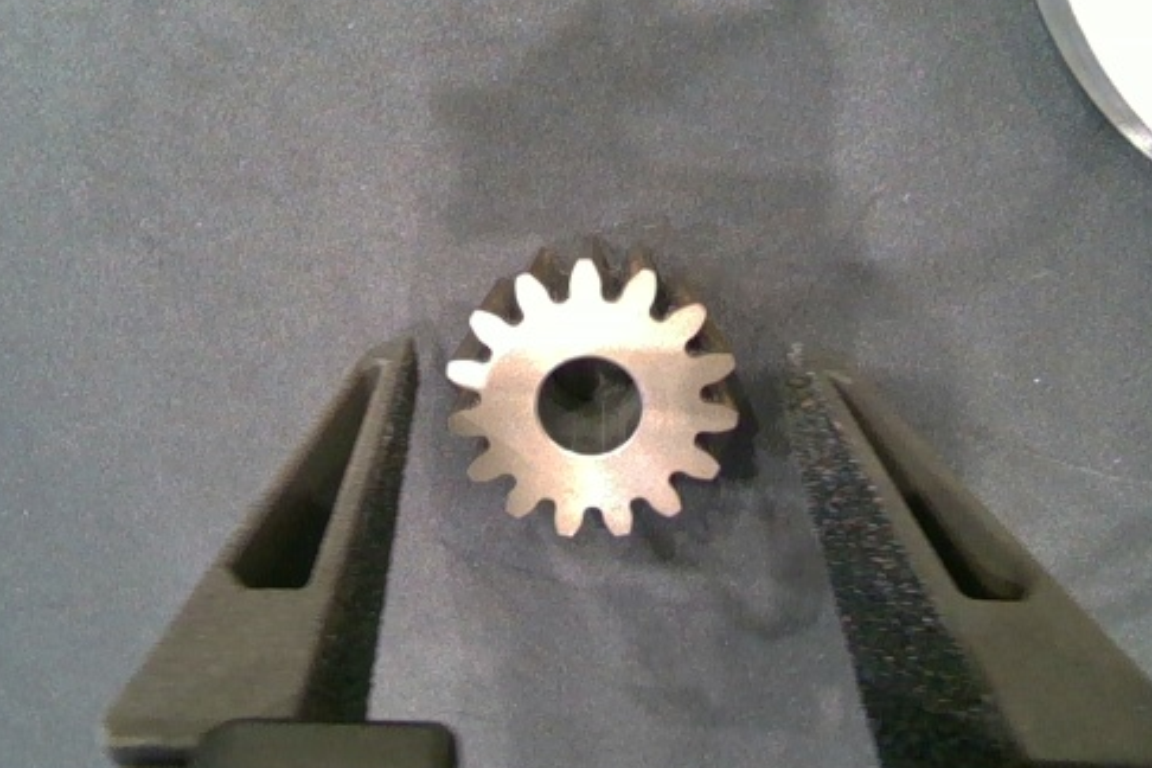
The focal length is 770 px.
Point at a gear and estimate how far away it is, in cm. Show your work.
Pixel: (591, 413)
Opposite edges: (586, 259), (597, 510)
Span in the image = √((597 − 586)² + (510 − 259)²) = 251 px
Actual span ≈ 3.8 cm
Depth = focal length × actual span / span in the image = 770 × 3.8 / 251 = 11.7 cm
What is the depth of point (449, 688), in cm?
15.9
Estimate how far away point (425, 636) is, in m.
0.155
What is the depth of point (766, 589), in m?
0.145
